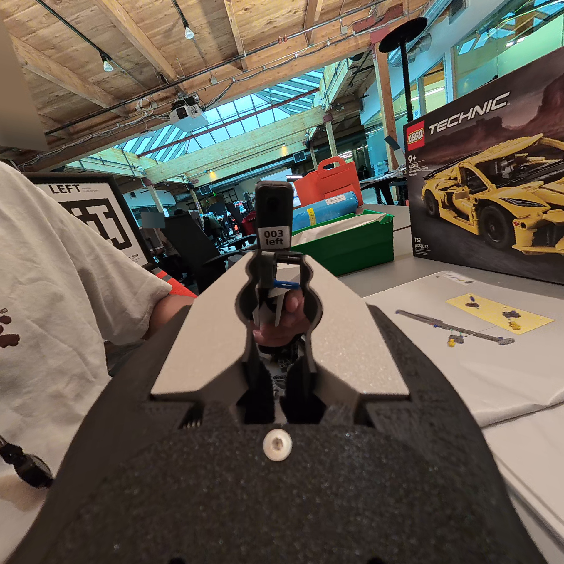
Q1. How far is it from the dark grey beam @ (267, 271) over to the open instruction booklet @ (457, 335) in centimeters?
A1. 25.7

Q2. Is the open instruction booklet @ (457, 335) more than 60 centimeters from where the picture was taken?
A2. No.

Q3. What distance is there between the surface at (390, 56) and the blue pin @ (285, 284) in centimeters?
A3. 662.2

Q4. Please report the distance between the lens and the blue pin @ (285, 284). Measure in centimeters.
A4. 15.6

Q5. What's the distance from my viewpoint to the surface at (144, 385) in centimeters?
A5. 6.5

Q6. Compare the depth of the surface at (206, 40) and the surface at (419, 67); which is closer to the camera?
A6. surface at (206, 40)

